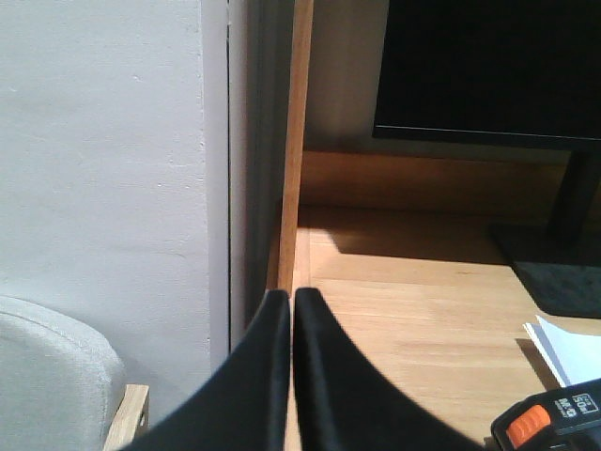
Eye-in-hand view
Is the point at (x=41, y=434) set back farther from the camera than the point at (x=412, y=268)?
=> No
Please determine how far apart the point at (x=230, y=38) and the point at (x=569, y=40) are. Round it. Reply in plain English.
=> The 3D distance between the point at (x=230, y=38) and the point at (x=569, y=40) comes to 30 centimetres.
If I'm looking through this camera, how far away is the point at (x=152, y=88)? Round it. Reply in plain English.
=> From the look of it, the point at (x=152, y=88) is 37 centimetres from the camera.
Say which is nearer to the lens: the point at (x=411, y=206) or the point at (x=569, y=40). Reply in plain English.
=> Comparing the point at (x=411, y=206) and the point at (x=569, y=40), the smaller distance from the camera belongs to the point at (x=569, y=40).
